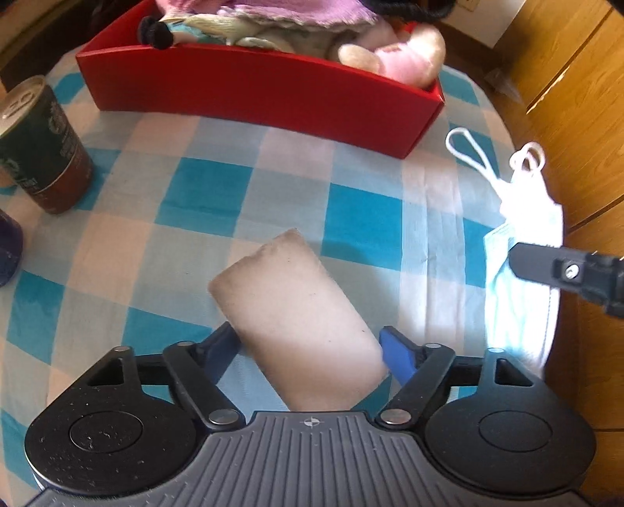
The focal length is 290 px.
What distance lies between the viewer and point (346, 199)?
0.646 feet

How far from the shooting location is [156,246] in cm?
16.5

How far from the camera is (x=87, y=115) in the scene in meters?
0.184

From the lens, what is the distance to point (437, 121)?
24.2cm

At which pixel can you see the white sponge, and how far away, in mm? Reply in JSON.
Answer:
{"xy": [296, 312], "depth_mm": 140}

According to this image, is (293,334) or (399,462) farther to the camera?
(293,334)

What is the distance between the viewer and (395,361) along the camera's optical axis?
122 mm

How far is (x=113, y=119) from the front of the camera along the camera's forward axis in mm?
188

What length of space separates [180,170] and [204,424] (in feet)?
0.579

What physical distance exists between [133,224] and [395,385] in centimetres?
19.7

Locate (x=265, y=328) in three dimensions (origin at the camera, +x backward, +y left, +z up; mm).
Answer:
(-137, 22, -31)

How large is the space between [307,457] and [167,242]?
0.157 meters

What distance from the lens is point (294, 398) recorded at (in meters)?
0.129

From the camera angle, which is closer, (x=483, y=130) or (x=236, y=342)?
(x=236, y=342)

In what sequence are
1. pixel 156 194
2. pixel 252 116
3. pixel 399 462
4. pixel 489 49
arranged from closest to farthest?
1. pixel 399 462
2. pixel 156 194
3. pixel 252 116
4. pixel 489 49

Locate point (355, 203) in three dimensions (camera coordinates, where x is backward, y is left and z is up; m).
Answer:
(-0.197, -0.031, 0.041)

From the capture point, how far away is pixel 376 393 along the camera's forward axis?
16.0cm

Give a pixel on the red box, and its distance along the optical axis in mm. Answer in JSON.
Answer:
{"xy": [257, 81], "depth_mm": 165}

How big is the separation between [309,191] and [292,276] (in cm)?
7.4
